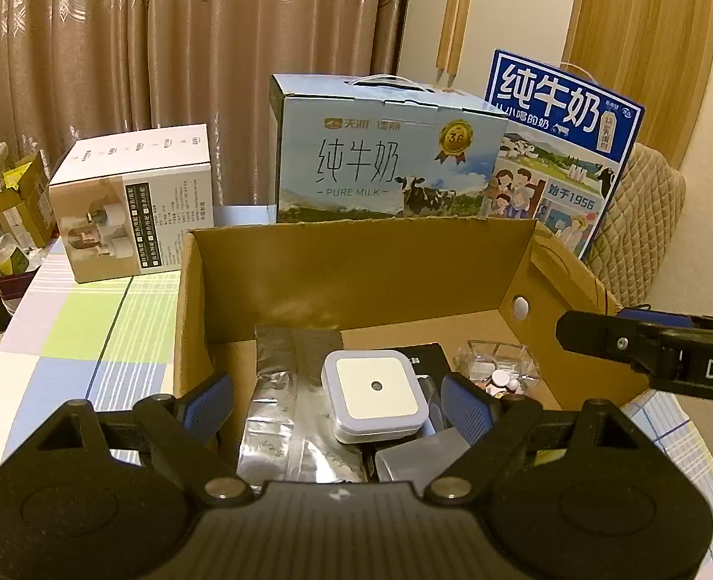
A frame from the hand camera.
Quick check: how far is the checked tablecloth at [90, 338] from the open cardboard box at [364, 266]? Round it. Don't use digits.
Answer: twenty-eight centimetres
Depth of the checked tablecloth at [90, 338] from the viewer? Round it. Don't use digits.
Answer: thirty-two centimetres
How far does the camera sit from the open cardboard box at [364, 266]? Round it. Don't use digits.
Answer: thirty-three centimetres
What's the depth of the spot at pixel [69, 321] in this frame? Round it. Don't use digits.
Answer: thirty-three centimetres
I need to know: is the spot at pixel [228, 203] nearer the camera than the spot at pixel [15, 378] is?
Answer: nope
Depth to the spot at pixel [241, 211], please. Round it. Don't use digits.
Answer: fifty-three centimetres
